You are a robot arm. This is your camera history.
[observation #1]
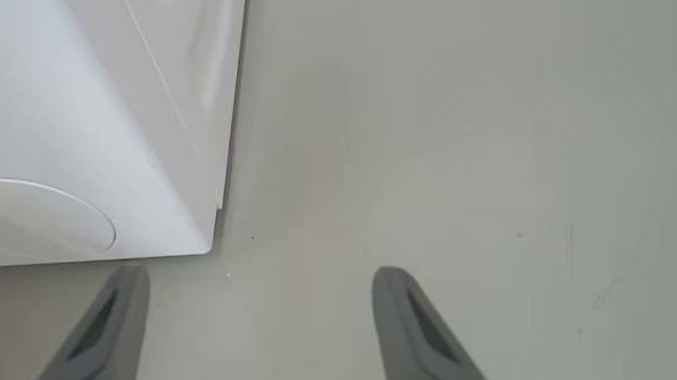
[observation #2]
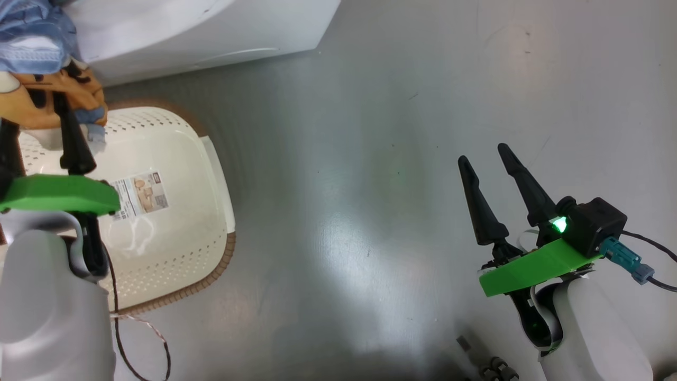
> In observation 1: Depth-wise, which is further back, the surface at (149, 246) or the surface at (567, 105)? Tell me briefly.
Looks like the surface at (567, 105).
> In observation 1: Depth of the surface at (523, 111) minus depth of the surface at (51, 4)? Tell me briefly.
by 22.8cm
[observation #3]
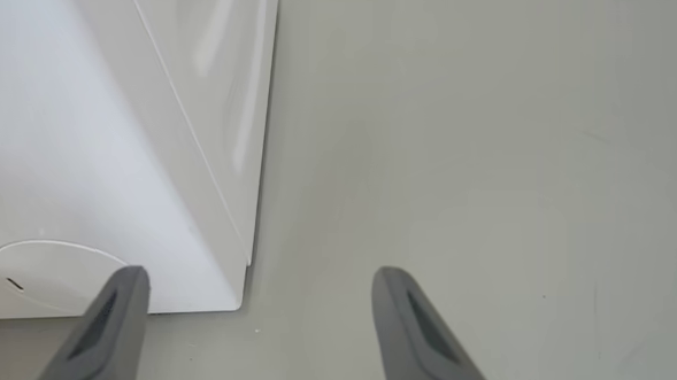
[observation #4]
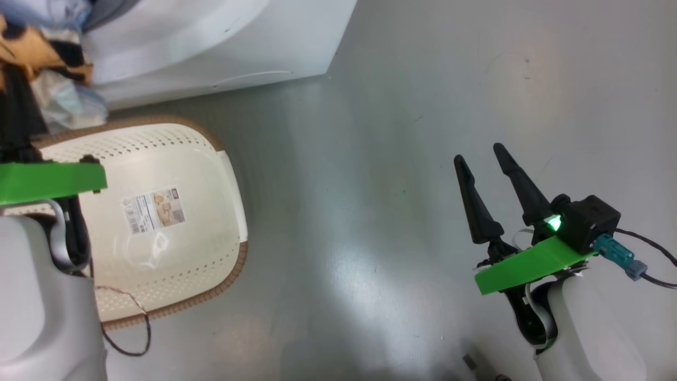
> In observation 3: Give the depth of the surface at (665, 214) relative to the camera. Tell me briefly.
Maybe 41.7cm.
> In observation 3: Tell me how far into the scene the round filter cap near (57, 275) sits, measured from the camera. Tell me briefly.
About 35.8cm from the camera.
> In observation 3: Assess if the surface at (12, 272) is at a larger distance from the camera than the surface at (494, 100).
No
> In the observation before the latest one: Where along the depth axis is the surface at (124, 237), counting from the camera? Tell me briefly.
Estimated at 32.1cm.
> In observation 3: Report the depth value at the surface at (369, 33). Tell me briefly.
It's roughly 56.9cm from the lens.
